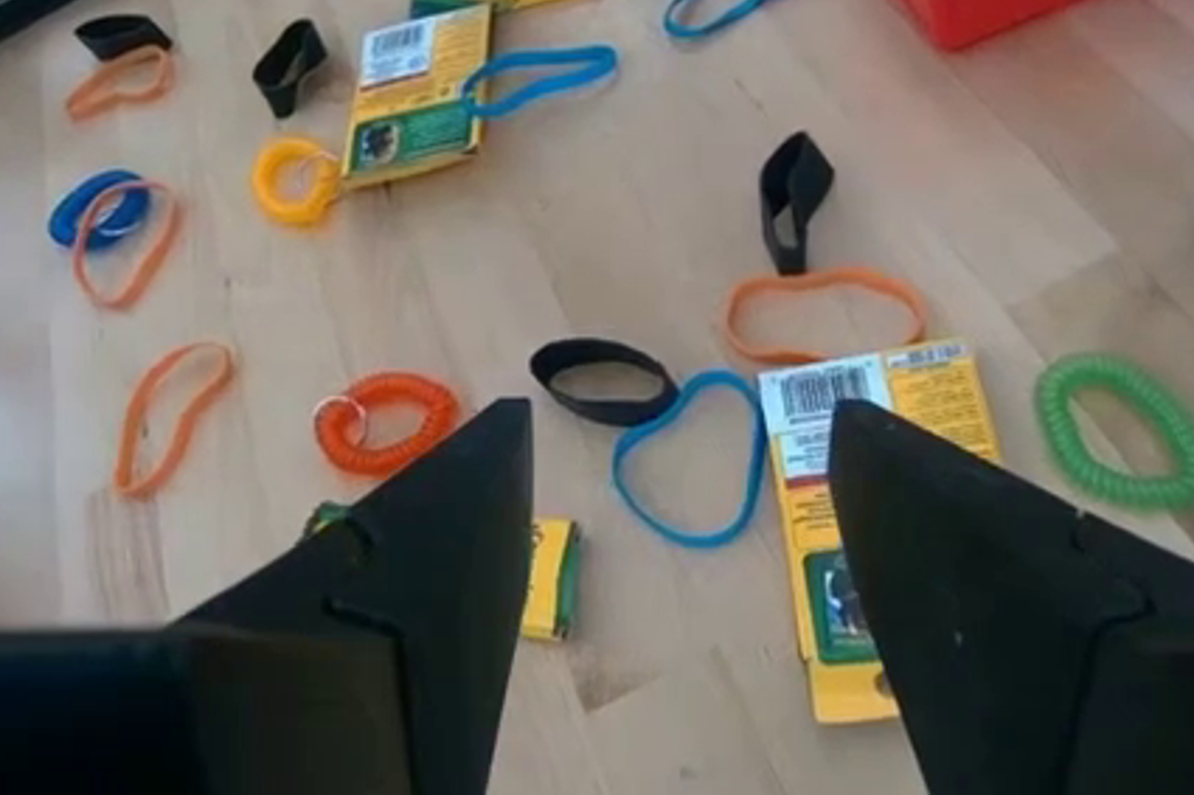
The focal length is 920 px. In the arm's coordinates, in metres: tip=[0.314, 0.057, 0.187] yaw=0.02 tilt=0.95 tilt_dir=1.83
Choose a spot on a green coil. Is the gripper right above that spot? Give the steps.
Green coil: at (1091, 372)
Spot straight below the gripper: (845, 677)
Offset right in the image ≈ 0.089 m
Offset up in the image ≈ 0.091 m
Image right, in the arm's axes = (cos(yaw), sin(yaw)) = (cos(0.02), sin(0.02)) = (1.000, 0.020)
Image up, in the arm's axes = (-sin(yaw), cos(yaw)) = (-0.020, 1.000)
Move = offset right * image right + offset up * image up = 0.089 * (1.000, 0.020) + 0.091 * (-0.020, 1.000) = (0.087, 0.093) m
Goal = tip + move = (0.314, 0.057) + (0.087, 0.093) = (0.401, 0.150) m
Distance to move = sqrt(0.087^2 + 0.093^2) = 0.127 m
Lined up (within 0.02 m)? 0.127 >= 0.02, so no
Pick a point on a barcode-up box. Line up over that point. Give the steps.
Barcode-up box: at (914, 377)
Spot straight below the gripper: (845, 677)
Offset right in the image ≈ 0.033 m
Offset up in the image ≈ 0.092 m
Image right, in the arm's axes = (cos(yaw), sin(yaw)) = (cos(0.02), sin(0.02)) = (1.000, 0.020)
Image up, in the arm's axes = (-sin(yaw), cos(yaw)) = (-0.020, 1.000)
Move = offset right * image right + offset up * image up = 0.033 * (1.000, 0.020) + 0.092 * (-0.020, 1.000) = (0.031, 0.093) m
Goal = tip + move = (0.314, 0.057) + (0.031, 0.093) = (0.345, 0.150) m
Distance to move = sqrt(0.031^2 + 0.093^2) = 0.098 m
Lined up to begin with (within 0.02 m)? 0.098 >= 0.02, so no
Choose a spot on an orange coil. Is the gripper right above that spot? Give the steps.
Orange coil: at (383, 389)
Spot straight below the gripper: (845, 677)
Offset right in the image ≈ -0.169 m
Offset up in the image ≈ 0.116 m
Image right, in the arm's axes = (cos(yaw), sin(yaw)) = (cos(0.02), sin(0.02)) = (1.000, 0.020)
Image up, in the arm's axes = (-sin(yaw), cos(yaw)) = (-0.020, 1.000)
Move = offset right * image right + offset up * image up = -0.169 * (1.000, 0.020) + 0.116 * (-0.020, 1.000) = (-0.171, 0.113) m
Goal = tip + move = (0.314, 0.057) + (-0.171, 0.113) = (0.143, 0.170) m
Distance to move = sqrt((-0.171)^2 + 0.113^2) = 0.205 m
Lined up (within 0.02 m)? 0.205 >= 0.02, so no
